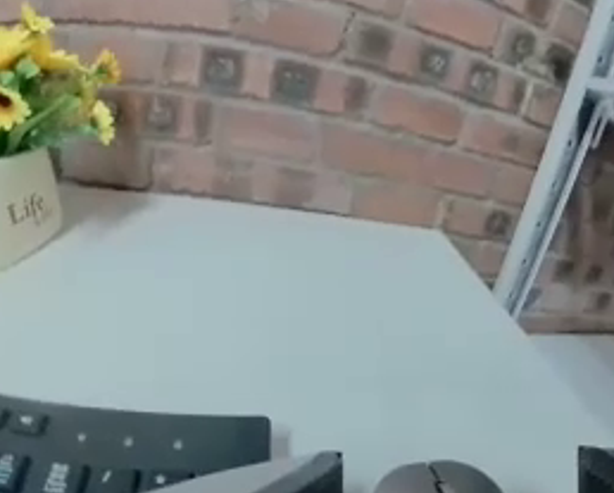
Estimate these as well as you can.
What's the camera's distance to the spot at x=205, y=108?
16.5 inches
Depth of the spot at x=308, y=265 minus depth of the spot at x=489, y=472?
7.7 inches
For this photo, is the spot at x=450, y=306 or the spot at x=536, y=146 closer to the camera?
The spot at x=450, y=306
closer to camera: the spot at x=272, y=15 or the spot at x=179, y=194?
The spot at x=272, y=15
